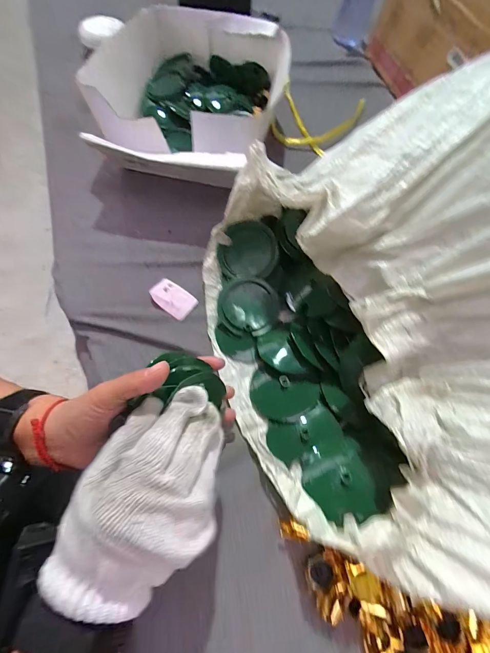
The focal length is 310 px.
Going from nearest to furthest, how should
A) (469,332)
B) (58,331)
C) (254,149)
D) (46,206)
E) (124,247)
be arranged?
(469,332), (254,149), (124,247), (58,331), (46,206)

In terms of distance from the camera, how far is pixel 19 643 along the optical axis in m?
0.18

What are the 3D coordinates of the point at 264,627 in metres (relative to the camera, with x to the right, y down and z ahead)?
(0.017, 0.253, 0.258)

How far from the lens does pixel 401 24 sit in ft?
2.12

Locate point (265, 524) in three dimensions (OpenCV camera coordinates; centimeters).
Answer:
(2.0, 18.9, 29.4)

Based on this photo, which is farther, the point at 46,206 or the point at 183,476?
the point at 46,206

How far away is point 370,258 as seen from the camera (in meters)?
0.30

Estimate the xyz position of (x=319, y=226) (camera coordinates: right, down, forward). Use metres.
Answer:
(0.070, -0.094, 0.290)

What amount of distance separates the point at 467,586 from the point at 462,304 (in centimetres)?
20.0

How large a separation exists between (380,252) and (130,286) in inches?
11.44

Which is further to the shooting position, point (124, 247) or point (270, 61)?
point (270, 61)

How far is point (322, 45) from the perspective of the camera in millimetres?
801

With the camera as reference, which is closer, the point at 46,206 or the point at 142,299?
the point at 142,299

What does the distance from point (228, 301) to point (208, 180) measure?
22.5cm

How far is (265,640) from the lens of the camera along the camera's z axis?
253 millimetres

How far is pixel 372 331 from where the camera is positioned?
0.888 feet

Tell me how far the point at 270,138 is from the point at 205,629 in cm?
65.6

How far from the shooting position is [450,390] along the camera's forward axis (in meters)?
0.26

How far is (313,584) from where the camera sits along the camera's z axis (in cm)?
25.7

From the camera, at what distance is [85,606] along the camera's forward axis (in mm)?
180

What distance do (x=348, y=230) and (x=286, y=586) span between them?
1.078ft

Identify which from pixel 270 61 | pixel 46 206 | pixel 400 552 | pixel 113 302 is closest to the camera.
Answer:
pixel 400 552

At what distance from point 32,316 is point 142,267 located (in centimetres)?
89.5
